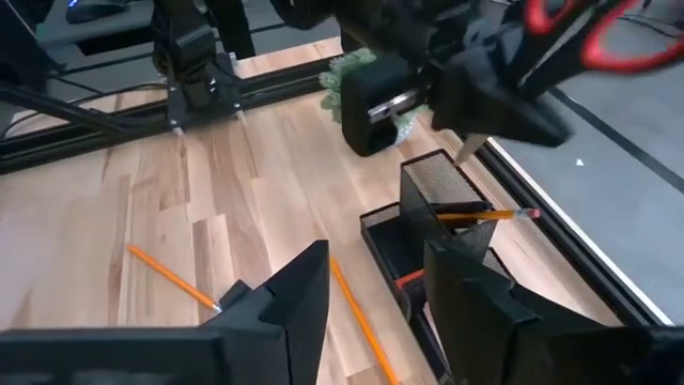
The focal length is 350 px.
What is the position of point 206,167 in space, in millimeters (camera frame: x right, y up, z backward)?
(-216, 39, -525)

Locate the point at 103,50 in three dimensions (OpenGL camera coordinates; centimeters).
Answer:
(-55.5, 32.2, -77.4)

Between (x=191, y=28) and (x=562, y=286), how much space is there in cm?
58.0

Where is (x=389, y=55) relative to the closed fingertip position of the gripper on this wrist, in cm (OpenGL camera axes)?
(1.8, 11.5, -13.3)

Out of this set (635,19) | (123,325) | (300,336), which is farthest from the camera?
(635,19)

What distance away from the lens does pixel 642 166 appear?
1552 millimetres

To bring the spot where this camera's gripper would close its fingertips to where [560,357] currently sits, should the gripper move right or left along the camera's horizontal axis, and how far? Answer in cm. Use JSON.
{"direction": "right", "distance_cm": 1.9}

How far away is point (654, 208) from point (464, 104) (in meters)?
1.668

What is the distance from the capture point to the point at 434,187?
1.133ft

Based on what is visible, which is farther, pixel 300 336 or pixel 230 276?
pixel 230 276

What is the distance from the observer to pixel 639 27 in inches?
89.97

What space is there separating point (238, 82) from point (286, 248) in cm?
35.3

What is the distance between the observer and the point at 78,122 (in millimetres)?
529

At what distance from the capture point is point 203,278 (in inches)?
15.91

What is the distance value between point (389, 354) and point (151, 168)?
444 mm

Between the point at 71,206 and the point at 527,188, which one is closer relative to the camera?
the point at 527,188

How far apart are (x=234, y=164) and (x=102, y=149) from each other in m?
0.243

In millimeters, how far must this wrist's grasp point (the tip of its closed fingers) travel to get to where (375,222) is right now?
308

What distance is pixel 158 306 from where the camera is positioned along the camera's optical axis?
38.5cm

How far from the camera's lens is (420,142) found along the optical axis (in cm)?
52.7

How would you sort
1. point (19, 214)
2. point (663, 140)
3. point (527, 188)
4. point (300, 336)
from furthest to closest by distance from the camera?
point (663, 140) > point (19, 214) > point (527, 188) > point (300, 336)

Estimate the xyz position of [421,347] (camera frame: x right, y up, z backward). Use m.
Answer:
(0.072, -0.151, -0.338)

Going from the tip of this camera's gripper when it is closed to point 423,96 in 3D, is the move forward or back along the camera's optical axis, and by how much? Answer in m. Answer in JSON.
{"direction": "forward", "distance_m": 0.144}

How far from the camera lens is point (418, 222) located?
37.2cm

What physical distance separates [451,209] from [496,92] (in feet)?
0.443

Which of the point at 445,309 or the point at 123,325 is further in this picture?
the point at 123,325

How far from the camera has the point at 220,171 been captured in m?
0.518
